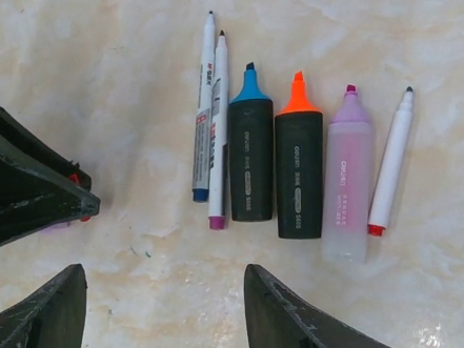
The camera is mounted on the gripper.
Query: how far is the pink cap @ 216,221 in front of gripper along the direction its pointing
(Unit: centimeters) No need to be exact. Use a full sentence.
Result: The forward distance from the fingertips along the approach axis to the pink cap @ 216,221 is 10 centimeters.
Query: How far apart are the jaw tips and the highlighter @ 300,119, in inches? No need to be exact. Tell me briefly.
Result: Straight-line range from the fingertips to the highlighter @ 300,119: 6 inches.
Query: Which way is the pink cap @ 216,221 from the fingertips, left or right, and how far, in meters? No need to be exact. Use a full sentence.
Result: The side offset from the fingertips to the pink cap @ 216,221 works out to 0.03 meters right.
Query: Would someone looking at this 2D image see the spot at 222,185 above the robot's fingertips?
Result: Yes.
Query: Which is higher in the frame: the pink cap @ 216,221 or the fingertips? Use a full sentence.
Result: In the frame, the pink cap @ 216,221 appears higher than the fingertips.
